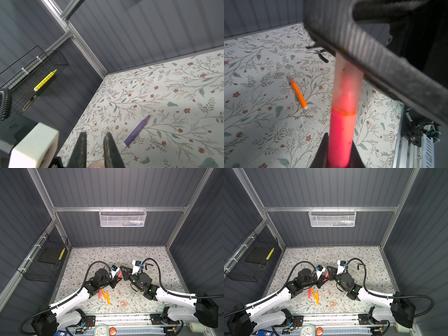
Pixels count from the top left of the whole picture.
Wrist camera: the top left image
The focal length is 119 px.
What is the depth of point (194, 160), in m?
0.256
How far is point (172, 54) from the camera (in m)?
0.554
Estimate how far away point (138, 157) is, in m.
0.332
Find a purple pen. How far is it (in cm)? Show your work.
Position in the image: (137, 129)
Edges: (125, 144), (150, 115)
Size in the image = √((150 − 125)² + (144 − 115)²) = 38 px
True size ≈ 11.9 cm
Distance from the camera = focal length × true size ÷ size in the image = 119 × 11.9 ÷ 38 = 37.3 cm
